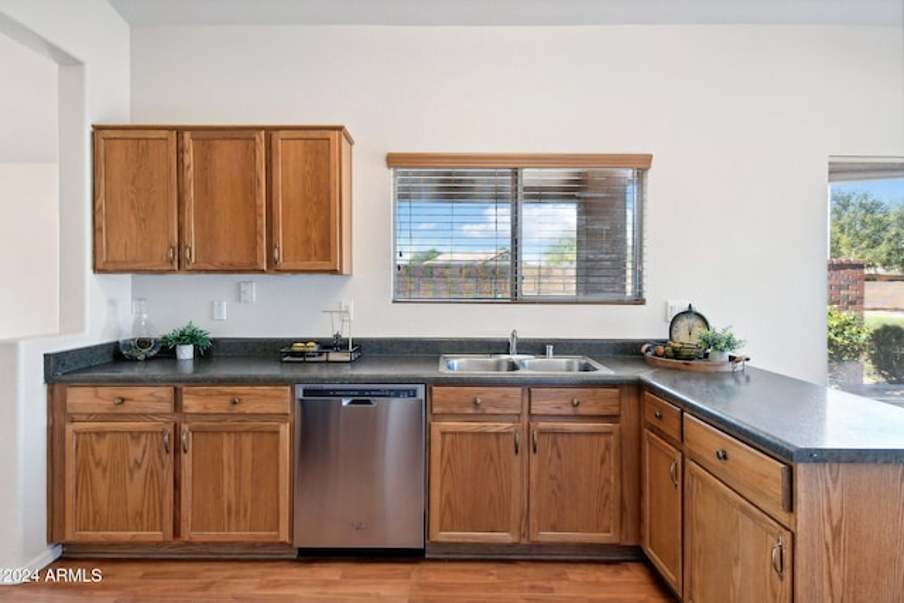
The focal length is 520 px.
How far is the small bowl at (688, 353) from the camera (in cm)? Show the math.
Endpoints: (672, 352), (701, 353)
True span ≈ 14.7 cm
Span in pixels = √((701 − 672)² + (353 − 352)²) = 29 px
Depth = focal length × true span ÷ span in pixels = 520 × 14.7 ÷ 29 = 263.6 cm
